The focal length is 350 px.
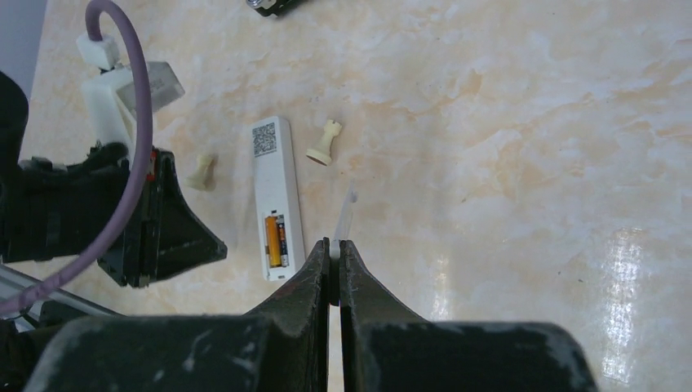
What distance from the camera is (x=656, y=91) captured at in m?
0.225

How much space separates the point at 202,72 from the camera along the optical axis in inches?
15.79

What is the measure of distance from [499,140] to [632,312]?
13.9 cm

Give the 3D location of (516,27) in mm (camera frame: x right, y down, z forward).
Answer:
(128, -129, 264)

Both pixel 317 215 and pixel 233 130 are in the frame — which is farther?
pixel 233 130

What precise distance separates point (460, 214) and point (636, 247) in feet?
0.362

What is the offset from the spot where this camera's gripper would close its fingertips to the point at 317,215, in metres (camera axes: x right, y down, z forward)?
(-0.022, -0.005, 0.172)

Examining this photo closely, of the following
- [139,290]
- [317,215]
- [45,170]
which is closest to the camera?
[45,170]

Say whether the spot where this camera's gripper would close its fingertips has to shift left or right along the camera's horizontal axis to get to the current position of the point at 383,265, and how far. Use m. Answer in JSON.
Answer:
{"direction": "right", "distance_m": 0.035}

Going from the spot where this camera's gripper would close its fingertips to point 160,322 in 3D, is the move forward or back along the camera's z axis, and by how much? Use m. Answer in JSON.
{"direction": "back", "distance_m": 0.115}

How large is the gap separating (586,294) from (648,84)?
0.143m

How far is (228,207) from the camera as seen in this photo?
1.203 ft

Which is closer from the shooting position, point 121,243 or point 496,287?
point 121,243

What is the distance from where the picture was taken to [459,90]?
278 millimetres

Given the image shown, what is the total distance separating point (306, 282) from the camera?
0.320 ft

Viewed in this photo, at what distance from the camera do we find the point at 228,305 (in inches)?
13.97

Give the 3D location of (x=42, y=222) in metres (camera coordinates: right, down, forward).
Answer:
(-0.177, 0.014, 0.203)

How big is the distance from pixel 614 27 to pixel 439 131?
133mm

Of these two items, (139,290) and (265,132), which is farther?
(139,290)

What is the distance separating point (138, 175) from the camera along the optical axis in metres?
0.206

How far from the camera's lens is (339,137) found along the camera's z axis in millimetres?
319

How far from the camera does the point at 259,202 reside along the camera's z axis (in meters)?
0.325

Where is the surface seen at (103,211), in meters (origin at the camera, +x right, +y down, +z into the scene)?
(-0.157, 0.008, 0.226)

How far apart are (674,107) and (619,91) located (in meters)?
0.031

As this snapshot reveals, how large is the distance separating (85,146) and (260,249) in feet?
1.104

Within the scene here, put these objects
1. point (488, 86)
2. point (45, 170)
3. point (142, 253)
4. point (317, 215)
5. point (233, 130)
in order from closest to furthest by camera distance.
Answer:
point (45, 170), point (142, 253), point (488, 86), point (317, 215), point (233, 130)

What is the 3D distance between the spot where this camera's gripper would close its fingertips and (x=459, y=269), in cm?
15.1
